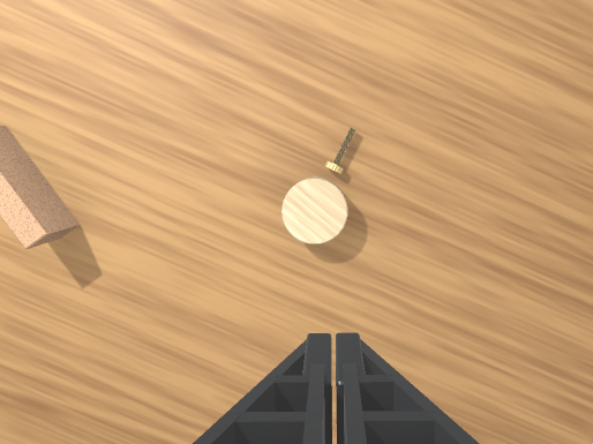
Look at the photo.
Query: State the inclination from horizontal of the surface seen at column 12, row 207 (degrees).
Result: 0
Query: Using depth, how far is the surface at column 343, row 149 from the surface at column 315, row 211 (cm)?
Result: 4.5
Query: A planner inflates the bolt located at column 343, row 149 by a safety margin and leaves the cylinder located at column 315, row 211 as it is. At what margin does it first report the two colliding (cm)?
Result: 0.7
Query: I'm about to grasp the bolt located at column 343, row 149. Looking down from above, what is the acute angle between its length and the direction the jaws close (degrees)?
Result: 63
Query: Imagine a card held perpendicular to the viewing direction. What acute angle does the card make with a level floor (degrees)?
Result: 9
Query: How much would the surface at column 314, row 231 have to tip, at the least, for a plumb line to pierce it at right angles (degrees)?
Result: 0
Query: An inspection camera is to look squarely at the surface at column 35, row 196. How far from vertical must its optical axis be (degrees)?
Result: 90
